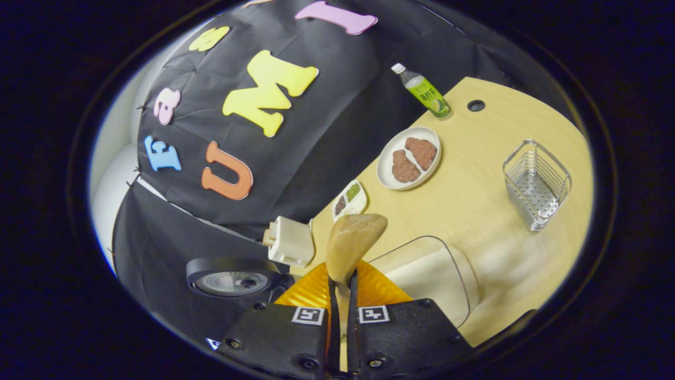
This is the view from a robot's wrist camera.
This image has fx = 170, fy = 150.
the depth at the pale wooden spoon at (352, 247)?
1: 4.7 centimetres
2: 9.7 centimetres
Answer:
2
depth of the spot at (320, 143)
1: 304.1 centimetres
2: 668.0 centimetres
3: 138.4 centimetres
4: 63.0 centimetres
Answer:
4
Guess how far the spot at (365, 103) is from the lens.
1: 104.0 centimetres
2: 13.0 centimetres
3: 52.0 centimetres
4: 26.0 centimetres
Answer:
3
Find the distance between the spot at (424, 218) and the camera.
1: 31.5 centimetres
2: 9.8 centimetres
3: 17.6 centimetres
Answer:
1
